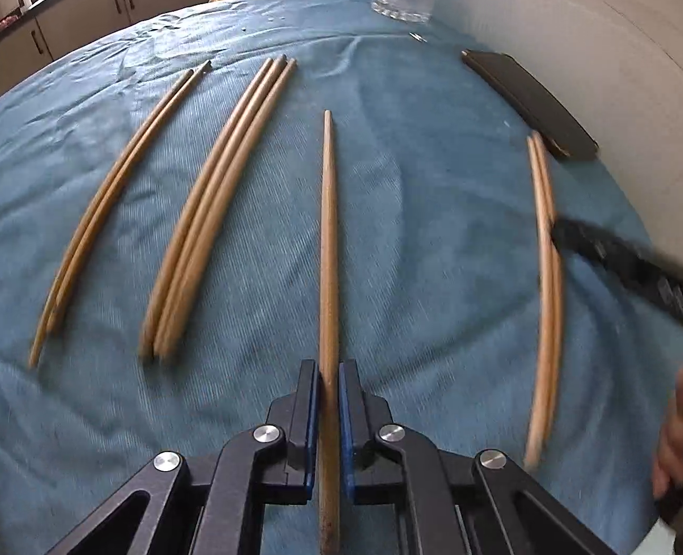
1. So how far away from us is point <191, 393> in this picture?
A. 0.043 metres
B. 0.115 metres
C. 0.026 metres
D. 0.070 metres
B. 0.115 metres
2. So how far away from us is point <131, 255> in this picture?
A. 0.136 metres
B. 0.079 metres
A. 0.136 metres
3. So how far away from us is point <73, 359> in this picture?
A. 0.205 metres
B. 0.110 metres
B. 0.110 metres
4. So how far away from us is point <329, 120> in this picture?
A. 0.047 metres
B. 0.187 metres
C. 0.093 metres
B. 0.187 metres
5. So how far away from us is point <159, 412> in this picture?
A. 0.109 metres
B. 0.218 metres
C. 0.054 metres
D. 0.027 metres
A. 0.109 metres
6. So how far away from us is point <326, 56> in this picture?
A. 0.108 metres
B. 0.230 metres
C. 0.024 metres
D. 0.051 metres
B. 0.230 metres
